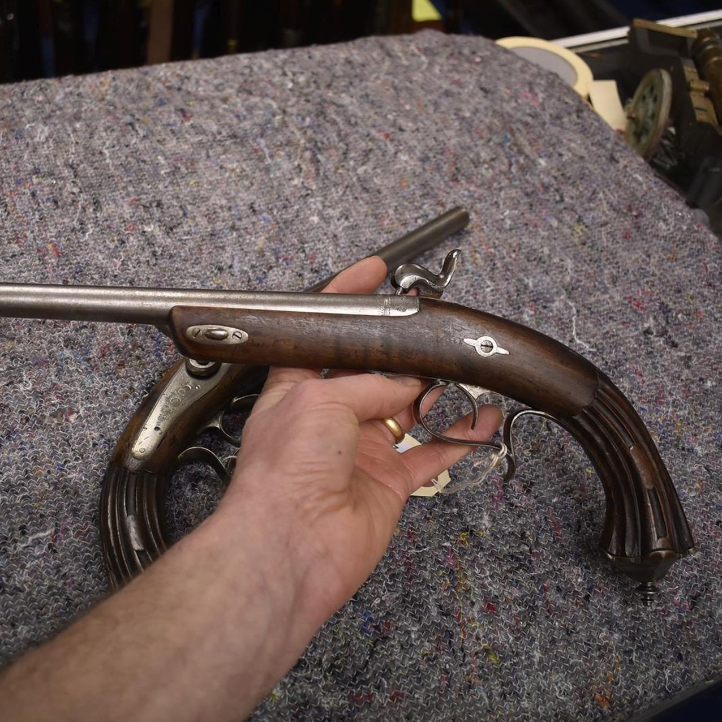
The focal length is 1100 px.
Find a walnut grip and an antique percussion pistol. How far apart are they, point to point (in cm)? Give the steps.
Walnut grip: pixel (490, 368), depth: about 50.7 cm
Antique percussion pistol: pixel (350, 343), depth: about 50.1 cm
Offset in the image plane: about 6.6 cm
Depth offset = 50.7 - 50.1 = 0.6 cm
Total distance = sqrt(offset in the image plane^2 + depth offset^2) = sqrt(6.6^2 + 0.6^2) = 6.6 cm
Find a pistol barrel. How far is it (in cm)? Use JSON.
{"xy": [145, 301], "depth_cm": 50.1}
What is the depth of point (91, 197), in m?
0.666
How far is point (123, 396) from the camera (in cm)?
59.0
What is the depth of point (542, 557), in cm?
56.6
